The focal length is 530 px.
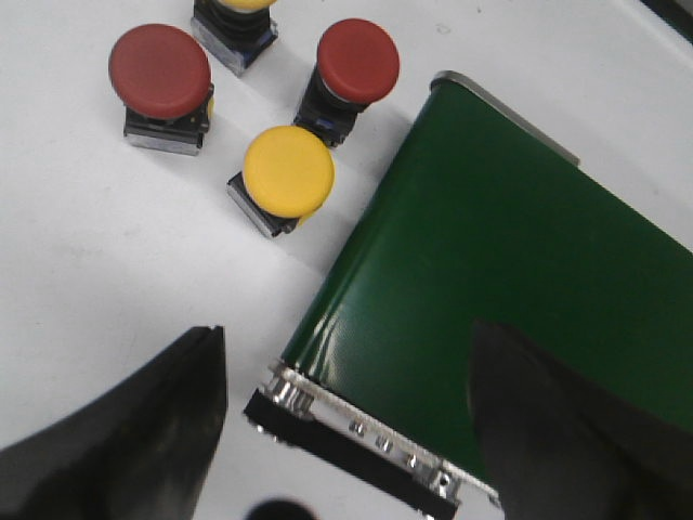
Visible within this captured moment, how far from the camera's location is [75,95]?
0.889 feet

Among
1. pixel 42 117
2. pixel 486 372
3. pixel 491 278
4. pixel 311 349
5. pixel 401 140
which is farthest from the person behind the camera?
pixel 401 140

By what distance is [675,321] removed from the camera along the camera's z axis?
10.63 inches

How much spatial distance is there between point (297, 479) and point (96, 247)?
15.7cm

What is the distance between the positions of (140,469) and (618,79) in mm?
388

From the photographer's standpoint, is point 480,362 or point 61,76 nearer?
point 480,362

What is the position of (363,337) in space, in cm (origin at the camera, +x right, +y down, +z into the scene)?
(0.7, 4.3, 22.5)

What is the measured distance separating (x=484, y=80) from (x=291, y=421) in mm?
239

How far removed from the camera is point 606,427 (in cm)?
7.5

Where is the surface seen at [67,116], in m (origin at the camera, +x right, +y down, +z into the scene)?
(-0.140, -0.060, 0.269)

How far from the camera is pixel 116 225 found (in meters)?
0.269

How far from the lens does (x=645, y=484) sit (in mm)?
63

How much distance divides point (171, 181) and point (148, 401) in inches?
8.42

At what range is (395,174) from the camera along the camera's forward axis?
9.55 inches

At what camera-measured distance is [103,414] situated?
0.078 m

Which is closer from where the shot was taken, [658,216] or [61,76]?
[61,76]

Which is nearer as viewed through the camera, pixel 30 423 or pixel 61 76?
pixel 30 423

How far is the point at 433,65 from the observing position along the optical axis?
1.074 feet

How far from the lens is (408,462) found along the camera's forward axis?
9.21 inches

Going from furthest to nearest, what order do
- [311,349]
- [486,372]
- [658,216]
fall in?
[658,216] > [311,349] > [486,372]

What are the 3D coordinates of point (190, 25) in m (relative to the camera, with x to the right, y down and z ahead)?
(-0.086, -0.115, 0.292)

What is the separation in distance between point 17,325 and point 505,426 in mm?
239

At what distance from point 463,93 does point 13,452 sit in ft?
0.750
